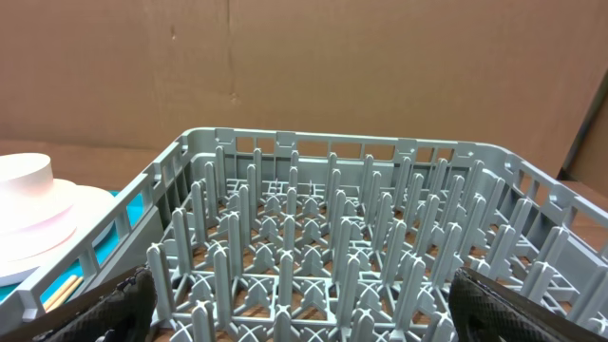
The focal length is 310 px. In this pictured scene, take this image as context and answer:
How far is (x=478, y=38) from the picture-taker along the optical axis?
0.509 meters

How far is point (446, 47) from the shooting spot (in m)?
0.518

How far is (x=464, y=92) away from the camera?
1.794 ft

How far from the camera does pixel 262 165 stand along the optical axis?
1.594ft

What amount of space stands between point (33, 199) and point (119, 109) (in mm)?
319

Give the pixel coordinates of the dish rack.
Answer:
(332, 237)

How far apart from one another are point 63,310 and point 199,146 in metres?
0.423

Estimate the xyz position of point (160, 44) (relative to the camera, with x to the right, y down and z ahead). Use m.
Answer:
(-0.251, -0.223, 0.543)

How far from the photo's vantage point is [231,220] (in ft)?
0.930

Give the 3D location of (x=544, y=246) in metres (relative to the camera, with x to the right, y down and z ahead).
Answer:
(0.273, 0.086, 0.343)

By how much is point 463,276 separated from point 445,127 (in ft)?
1.792

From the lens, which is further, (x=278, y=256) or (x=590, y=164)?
(x=590, y=164)

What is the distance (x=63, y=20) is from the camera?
1.762 ft

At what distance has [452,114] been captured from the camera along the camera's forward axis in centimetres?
56.4

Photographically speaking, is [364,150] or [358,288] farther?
[364,150]

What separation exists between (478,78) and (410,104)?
4.71 inches

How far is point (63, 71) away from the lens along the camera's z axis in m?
0.578
